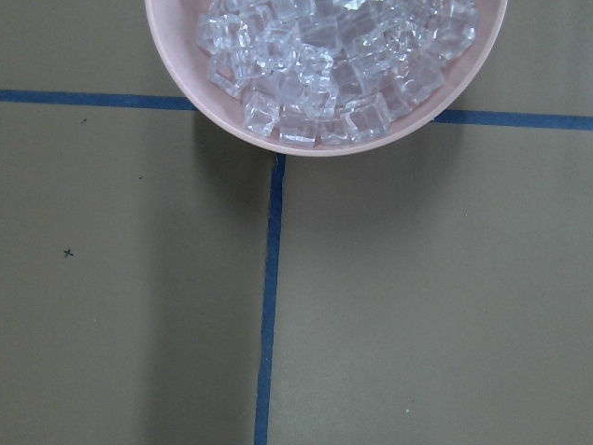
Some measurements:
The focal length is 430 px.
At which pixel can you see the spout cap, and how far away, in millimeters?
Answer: not in the image
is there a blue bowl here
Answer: nope
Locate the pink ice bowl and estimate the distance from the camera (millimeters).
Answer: (x=324, y=75), 275 millimetres
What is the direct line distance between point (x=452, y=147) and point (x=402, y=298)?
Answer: 122 millimetres
